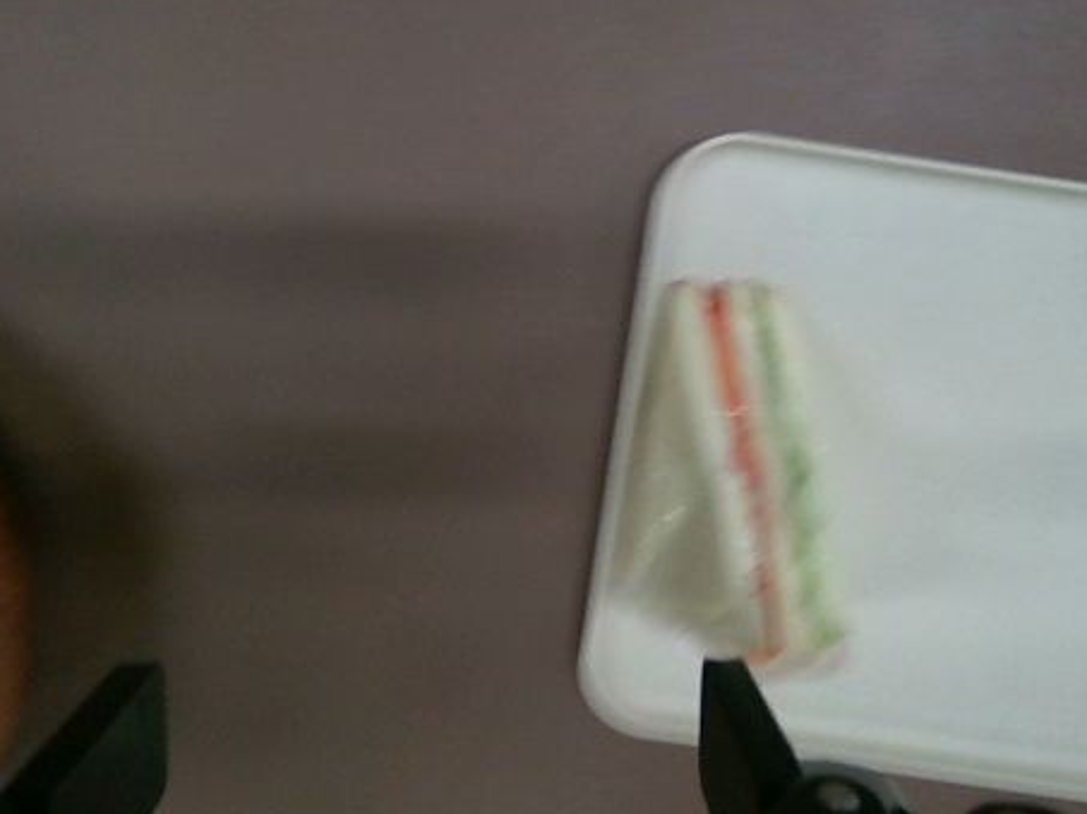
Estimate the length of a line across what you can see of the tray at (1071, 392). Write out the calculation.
Real span ~ 26.4 cm
Opposite edges: (946, 779), (1035, 178)
Span in the image = sqrt((1035 - 946)**2 + (779 - 178)**2) = 608 px
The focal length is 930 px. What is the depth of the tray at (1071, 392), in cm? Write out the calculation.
Distance from the camera = focal length * real span / span in the image = 930 * 26.4 / 608 = 40.4 cm
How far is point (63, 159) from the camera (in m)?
0.391
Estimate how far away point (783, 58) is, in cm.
37.5
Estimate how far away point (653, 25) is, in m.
0.375
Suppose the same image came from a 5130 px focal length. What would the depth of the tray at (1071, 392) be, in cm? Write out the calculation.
Distance from the camera = focal length * real span / span in the image = 5130 * 26.4 / 608 = 222.8 cm
